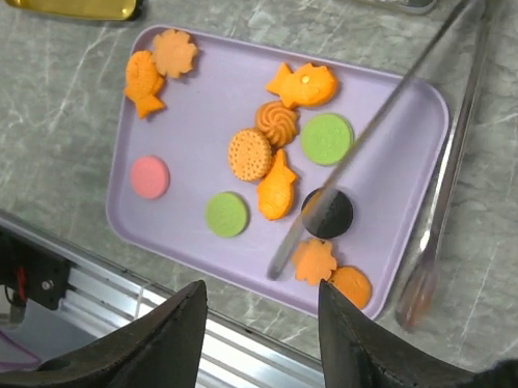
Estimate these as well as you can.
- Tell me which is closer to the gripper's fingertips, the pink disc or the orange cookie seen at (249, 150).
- the orange cookie
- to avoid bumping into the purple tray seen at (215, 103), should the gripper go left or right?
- right
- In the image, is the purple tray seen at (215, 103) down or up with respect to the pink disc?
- up
